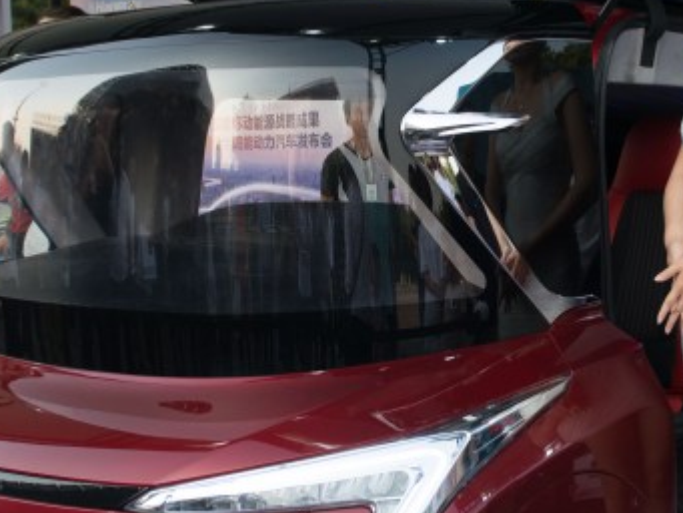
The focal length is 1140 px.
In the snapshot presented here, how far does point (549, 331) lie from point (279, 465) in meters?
0.57

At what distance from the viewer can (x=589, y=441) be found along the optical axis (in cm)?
179

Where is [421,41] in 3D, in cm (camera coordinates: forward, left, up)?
(183, -13, 35)

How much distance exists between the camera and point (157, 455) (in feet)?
5.34

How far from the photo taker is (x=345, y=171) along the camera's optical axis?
1752 mm

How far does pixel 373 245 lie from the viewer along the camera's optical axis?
5.77ft

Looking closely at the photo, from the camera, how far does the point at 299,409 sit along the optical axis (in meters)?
1.66

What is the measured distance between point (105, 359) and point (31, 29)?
2.31ft

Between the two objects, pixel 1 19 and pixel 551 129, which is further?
pixel 1 19

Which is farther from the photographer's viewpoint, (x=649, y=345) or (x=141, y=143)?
(x=649, y=345)

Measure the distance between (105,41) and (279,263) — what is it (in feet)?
1.68

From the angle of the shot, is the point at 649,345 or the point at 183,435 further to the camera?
the point at 649,345

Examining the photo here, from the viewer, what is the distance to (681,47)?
241 centimetres

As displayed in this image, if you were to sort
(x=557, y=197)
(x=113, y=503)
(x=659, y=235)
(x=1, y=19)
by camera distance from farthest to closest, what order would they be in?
1. (x=1, y=19)
2. (x=659, y=235)
3. (x=557, y=197)
4. (x=113, y=503)

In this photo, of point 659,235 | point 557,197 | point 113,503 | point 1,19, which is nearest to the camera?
point 113,503

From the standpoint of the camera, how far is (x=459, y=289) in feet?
5.96

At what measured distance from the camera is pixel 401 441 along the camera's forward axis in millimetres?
1609

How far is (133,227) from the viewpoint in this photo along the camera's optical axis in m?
1.84

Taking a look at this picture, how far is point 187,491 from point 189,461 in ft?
0.14

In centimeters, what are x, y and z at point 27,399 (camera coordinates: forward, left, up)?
(187, 49, -23)

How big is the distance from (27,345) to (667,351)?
5.94 feet

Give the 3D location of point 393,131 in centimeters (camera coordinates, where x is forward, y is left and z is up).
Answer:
(176, -8, 19)

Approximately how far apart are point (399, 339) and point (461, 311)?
0.39 ft
